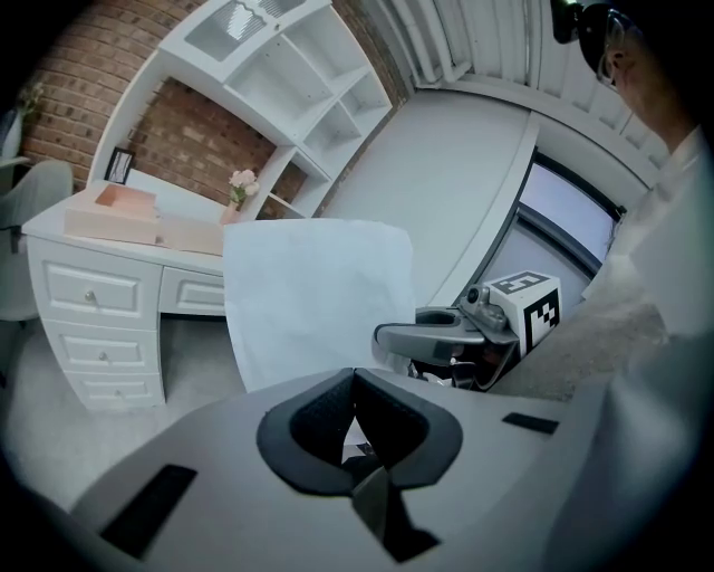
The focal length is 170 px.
From the viewpoint of this shot, is point column 221, row 278 under 89 cm away?
A: Yes B: No
A

distance from point column 221, row 278 to point column 304, row 212?
A: 37 cm B: 66 cm
B

farther from camera: point column 356, row 205 or point column 261, row 178?
A: point column 261, row 178 B: point column 356, row 205
B

ok so point column 204, row 220 and point column 304, row 212, which one is further away from the camera in this shot
A: point column 304, row 212 B: point column 204, row 220
A

Do you think point column 378, row 196 or point column 308, row 183 is closer to the camera?
A: point column 378, row 196 B: point column 308, row 183
B

